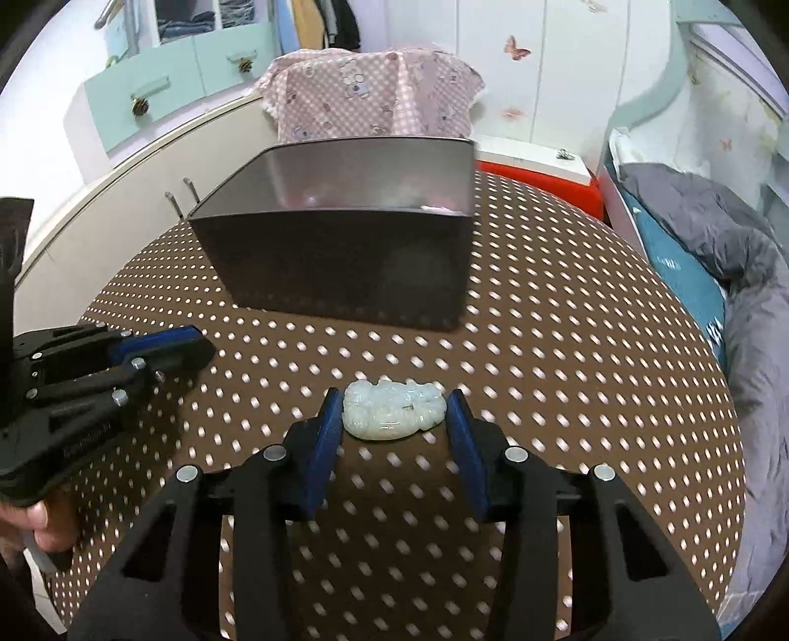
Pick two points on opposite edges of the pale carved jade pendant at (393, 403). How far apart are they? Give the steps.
Real size ≈ 2.5 cm
Edge pixels: (393, 381), (395, 440)
Size in the image = √((395 − 393)² + (440 − 381)²) = 59 px
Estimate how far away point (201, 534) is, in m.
0.05
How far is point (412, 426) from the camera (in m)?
0.12
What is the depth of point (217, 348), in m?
0.15
